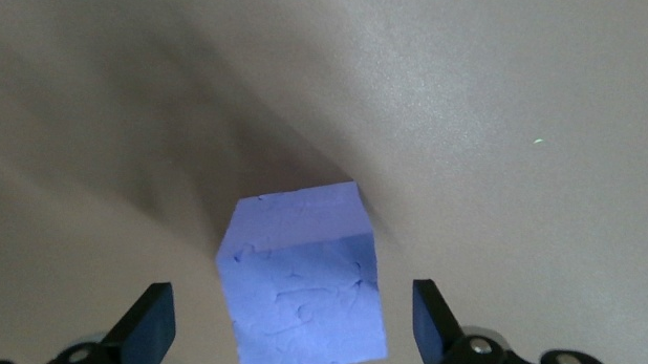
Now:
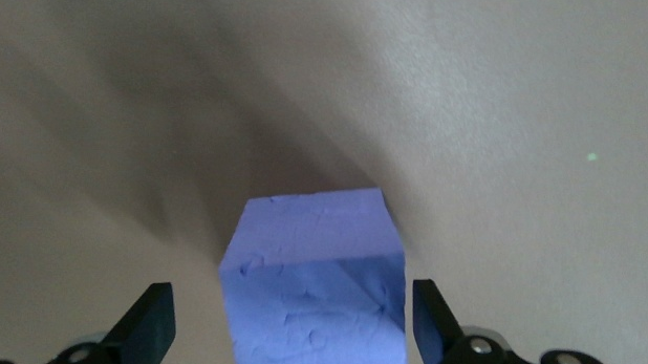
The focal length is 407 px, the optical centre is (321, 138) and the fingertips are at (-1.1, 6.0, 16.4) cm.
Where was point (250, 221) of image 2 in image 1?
[241, 218]
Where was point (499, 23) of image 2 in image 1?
[448, 30]
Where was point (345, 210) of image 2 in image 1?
[324, 202]
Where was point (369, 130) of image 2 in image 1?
[342, 130]
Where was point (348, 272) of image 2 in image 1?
[327, 252]
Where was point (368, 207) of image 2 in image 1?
[344, 197]
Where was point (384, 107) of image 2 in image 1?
[353, 109]
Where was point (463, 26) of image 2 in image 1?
[417, 34]
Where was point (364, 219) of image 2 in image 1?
[341, 208]
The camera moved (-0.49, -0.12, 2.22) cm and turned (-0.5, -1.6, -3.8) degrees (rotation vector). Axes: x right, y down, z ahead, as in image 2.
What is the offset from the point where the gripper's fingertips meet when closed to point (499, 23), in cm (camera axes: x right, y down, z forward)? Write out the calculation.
In image 1: (448, 30)
Lens distortion: small
With the camera's turn undone = (448, 30) rotated by (0.5, 1.6, 3.8) degrees = (468, 34)
Parallax in x = 468 - 499 = -31 px
Pixels from centre = 468 - 321 = 147 px
Depth = (focal length * move right - pixels from centre * move ahead) / parallax = (407 * (-0.49) - 147 * 2.22) / (-31) = (-199.43 - 326.34) / (-31) = -525.77 / (-31) = 17.0 cm
Right of the camera = (x - centre x) * depth / focal length = (499 - 321) * 17.0 / 407 = 7.4 cm
Down from the camera = (y - centre y) * depth / focal length = (23 - 138) * 17.0 / 407 = -4.8 cm
From the fingertips = (right, down, depth) - fingertips = (7.4, -4.8, 17.0) - (-1.1, 6.0, 16.4) = (8.5, -10.8, 0.6) cm
Is that point where the fingertips would close? no
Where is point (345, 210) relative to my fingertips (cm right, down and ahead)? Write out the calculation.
In image 1: (324, 202)
Lens distortion: small
With the camera's turn undone = (324, 202) rotated by (0.5, 1.6, 3.8) degrees = (331, 199)
Parallax in x = 331 - 345 = -14 px
Pixels from centre = 331 - 321 = 10 px
Depth = (focal length * move right - pixels from centre * move ahead) / parallax = (407 * (-0.49) - 10 * 2.22) / (-14) = (-199.43 - 22.2) / (-14) = -221.63 / (-14) = 15.8 cm
Right of the camera = (x - centre x) * depth / focal length = (345 - 321) * 15.8 / 407 = 0.9 cm
Down from the camera = (y - centre y) * depth / focal length = (210 - 138) * 15.8 / 407 = 2.8 cm
From the fingertips = (right, down, depth) - fingertips = (0.9, 2.8, 15.8) - (-1.1, 6.0, 16.4) = (2.0, -3.2, -0.6) cm
Is that point where the fingertips would close? no
